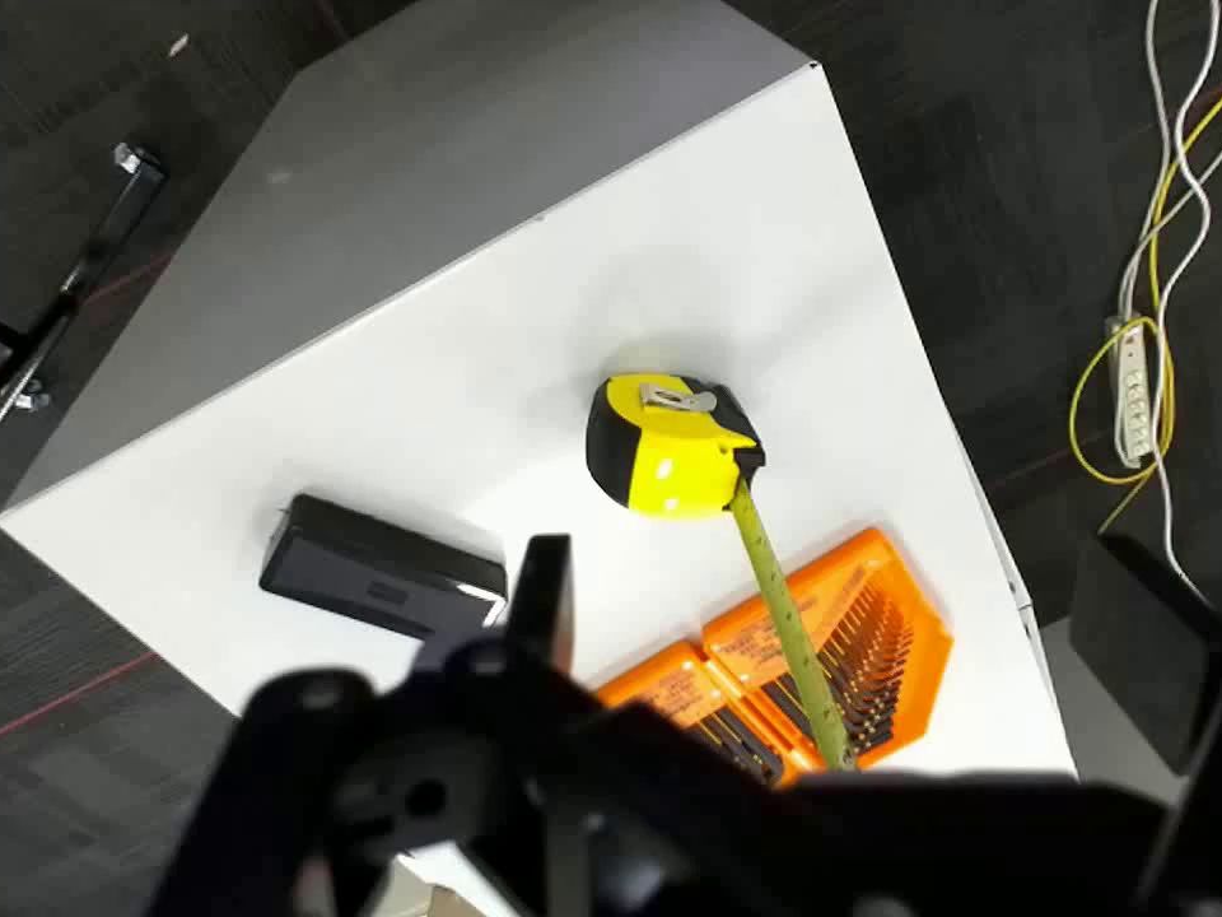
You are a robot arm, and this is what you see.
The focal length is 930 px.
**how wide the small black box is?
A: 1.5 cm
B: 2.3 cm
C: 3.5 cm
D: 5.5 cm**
D

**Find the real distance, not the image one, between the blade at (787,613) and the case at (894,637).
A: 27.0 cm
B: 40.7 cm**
A

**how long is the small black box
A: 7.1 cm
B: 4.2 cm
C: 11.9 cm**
C

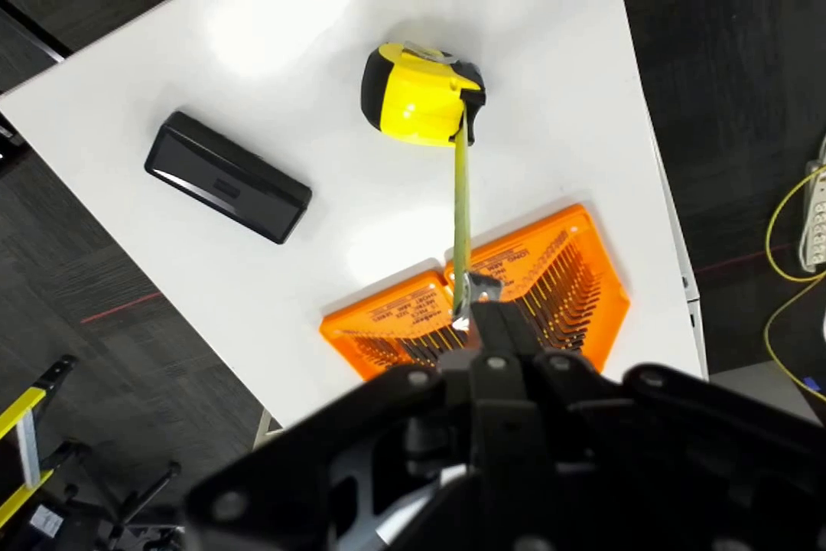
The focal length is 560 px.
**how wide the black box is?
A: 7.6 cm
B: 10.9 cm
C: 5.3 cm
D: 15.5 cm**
C

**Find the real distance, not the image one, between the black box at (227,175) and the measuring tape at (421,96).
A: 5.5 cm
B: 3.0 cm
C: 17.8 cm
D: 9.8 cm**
C

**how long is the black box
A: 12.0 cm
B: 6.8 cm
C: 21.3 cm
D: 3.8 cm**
A

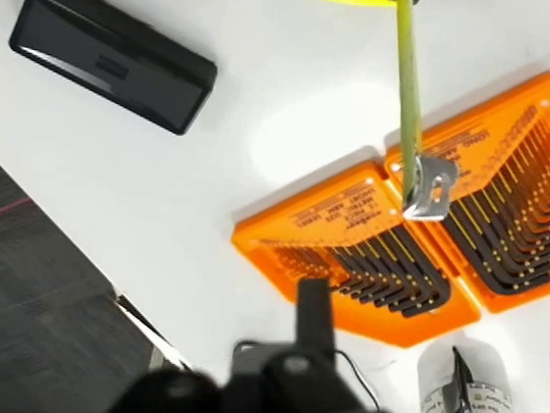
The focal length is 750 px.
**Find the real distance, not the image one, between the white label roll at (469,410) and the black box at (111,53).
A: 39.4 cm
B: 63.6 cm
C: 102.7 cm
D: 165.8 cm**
A

